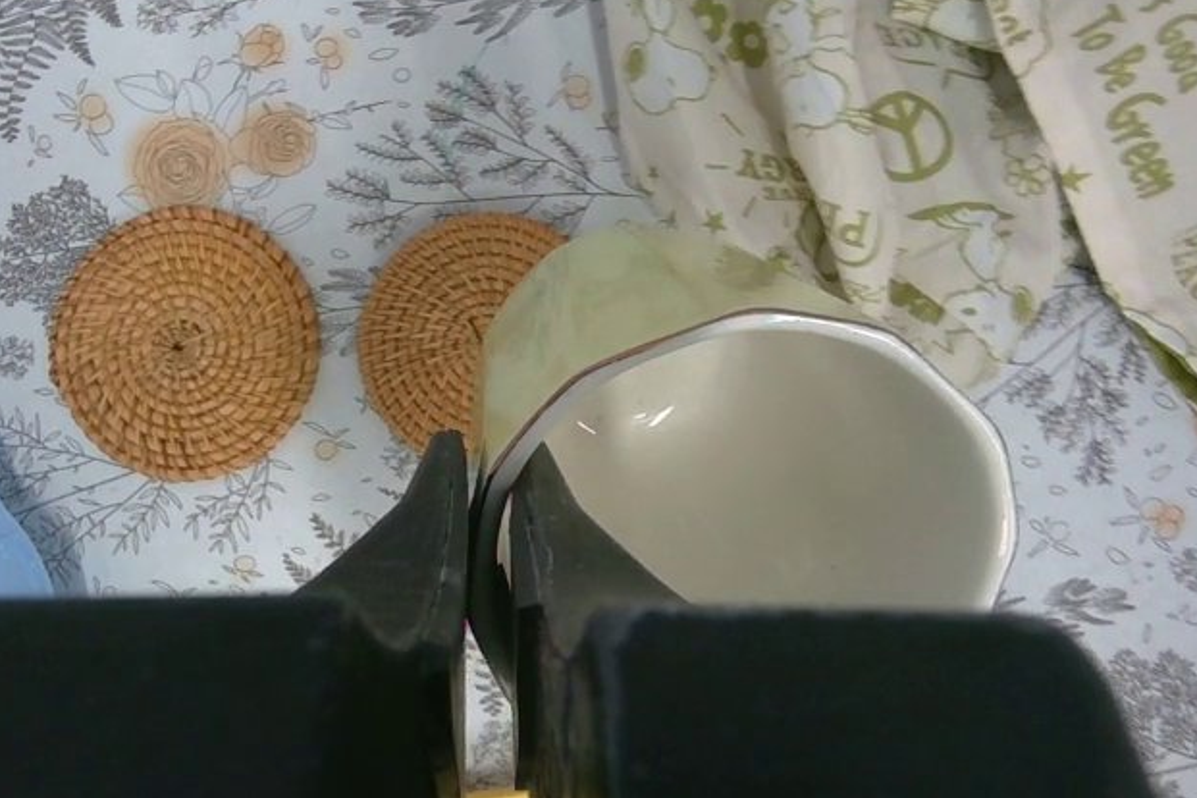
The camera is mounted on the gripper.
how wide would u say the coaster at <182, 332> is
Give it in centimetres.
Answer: That'd be about 10.7 cm.
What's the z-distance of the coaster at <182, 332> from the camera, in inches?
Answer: Depth: 12.9 in.
